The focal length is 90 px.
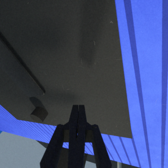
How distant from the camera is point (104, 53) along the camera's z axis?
13.2 centimetres

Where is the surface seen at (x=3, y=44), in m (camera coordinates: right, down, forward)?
(-0.149, -0.073, 0.165)

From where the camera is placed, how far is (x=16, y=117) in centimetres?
44.2

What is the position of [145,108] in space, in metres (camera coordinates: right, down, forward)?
(0.108, 0.045, 0.174)

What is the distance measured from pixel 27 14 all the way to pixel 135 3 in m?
0.137

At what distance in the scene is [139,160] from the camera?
312 millimetres

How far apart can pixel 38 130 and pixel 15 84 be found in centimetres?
31.0

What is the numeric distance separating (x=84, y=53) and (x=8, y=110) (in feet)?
1.592

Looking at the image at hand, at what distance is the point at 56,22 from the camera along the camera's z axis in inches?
4.90

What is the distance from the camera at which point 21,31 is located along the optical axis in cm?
14.7

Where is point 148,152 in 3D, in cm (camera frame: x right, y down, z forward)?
(17.2, 18.2, 26.2)

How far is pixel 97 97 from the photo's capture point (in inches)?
7.48

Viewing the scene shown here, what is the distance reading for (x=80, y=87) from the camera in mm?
187

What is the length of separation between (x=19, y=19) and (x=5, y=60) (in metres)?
0.102

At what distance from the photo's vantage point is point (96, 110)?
0.217 metres

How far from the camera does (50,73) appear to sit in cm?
18.8
